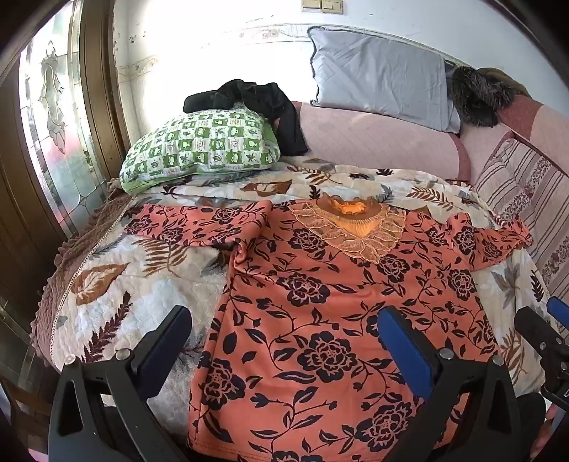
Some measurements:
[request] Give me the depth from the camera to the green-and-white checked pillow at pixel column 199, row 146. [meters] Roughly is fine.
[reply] 0.53 m
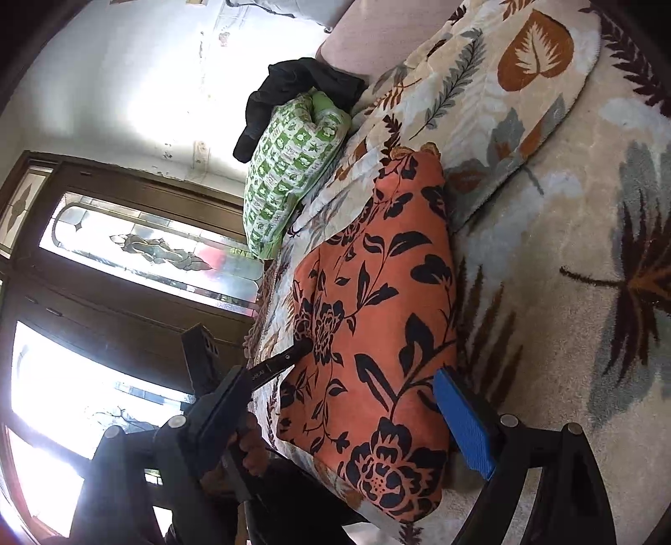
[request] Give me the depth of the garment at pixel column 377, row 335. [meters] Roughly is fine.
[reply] 0.17 m
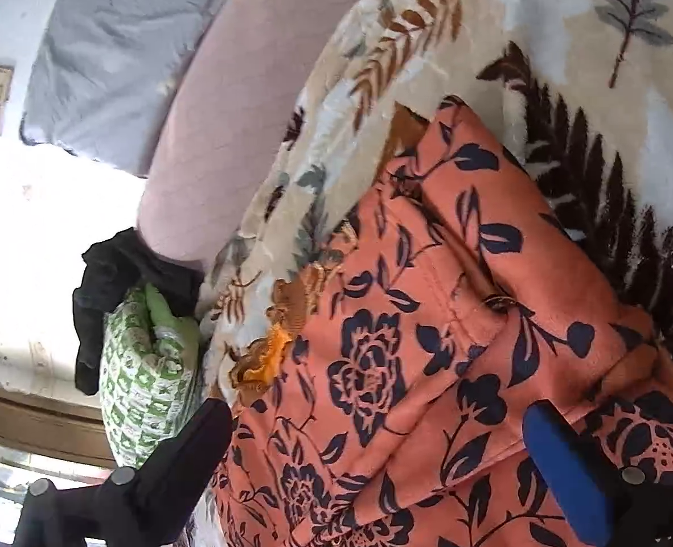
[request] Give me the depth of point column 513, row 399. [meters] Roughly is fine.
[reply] 0.12 m
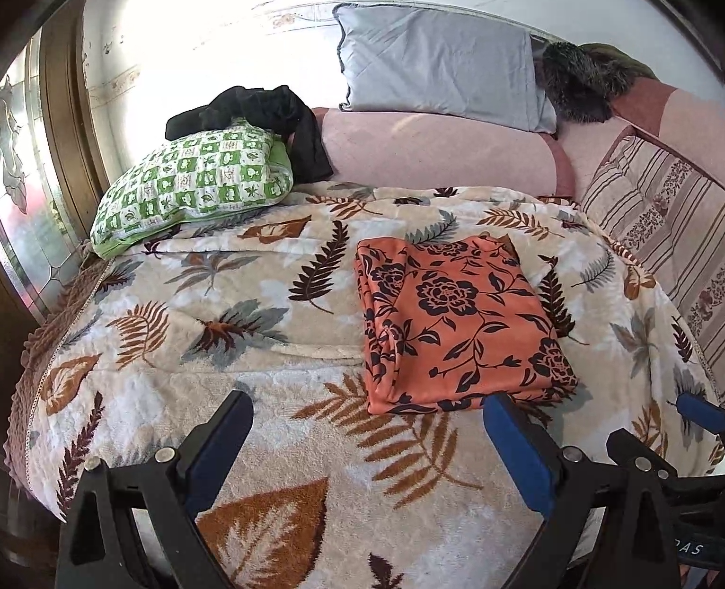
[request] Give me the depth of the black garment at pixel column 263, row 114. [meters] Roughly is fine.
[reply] 0.59 m
